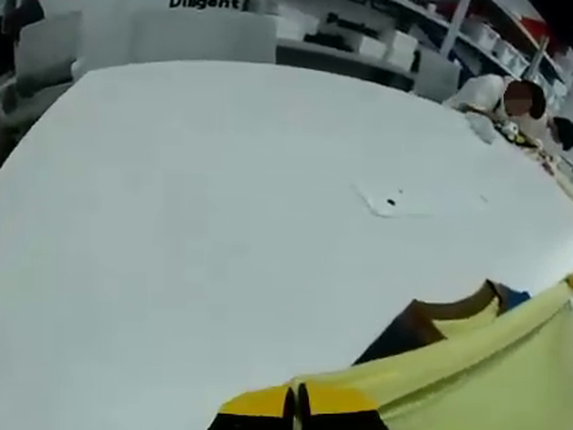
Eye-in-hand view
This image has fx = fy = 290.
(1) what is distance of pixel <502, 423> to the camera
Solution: 12.0cm
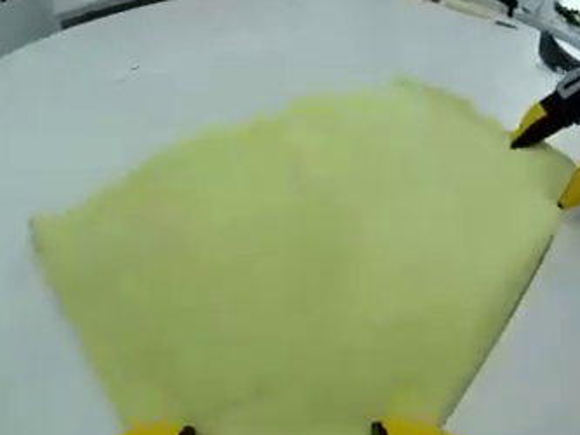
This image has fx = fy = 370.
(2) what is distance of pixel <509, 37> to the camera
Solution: 82.2cm
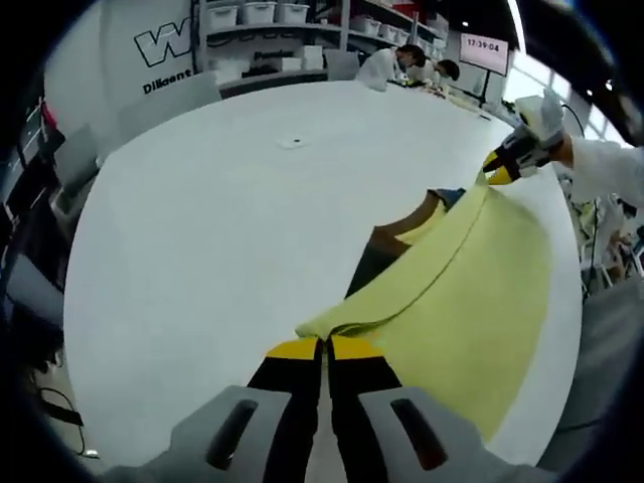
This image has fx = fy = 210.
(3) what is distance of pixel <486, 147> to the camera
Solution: 45.1cm
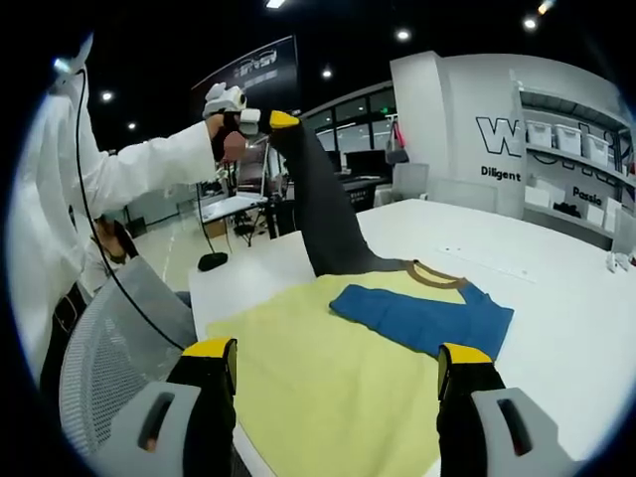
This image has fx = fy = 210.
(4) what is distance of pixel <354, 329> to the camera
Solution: 29.1cm
